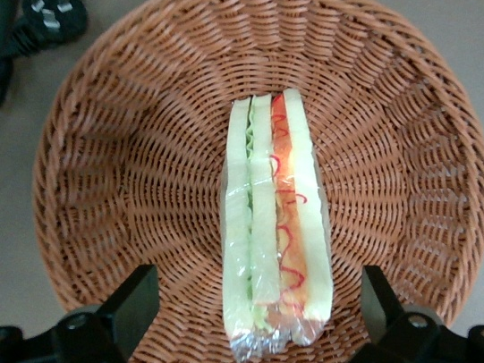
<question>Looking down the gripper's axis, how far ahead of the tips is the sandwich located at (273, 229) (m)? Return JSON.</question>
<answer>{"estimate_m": 0.011}</answer>
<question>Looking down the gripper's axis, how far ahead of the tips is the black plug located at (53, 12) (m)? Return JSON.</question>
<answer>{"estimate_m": 0.096}</answer>
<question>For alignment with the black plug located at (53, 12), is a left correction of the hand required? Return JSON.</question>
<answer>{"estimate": true}</answer>
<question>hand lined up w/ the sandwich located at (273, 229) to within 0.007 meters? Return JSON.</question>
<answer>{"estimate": false}</answer>
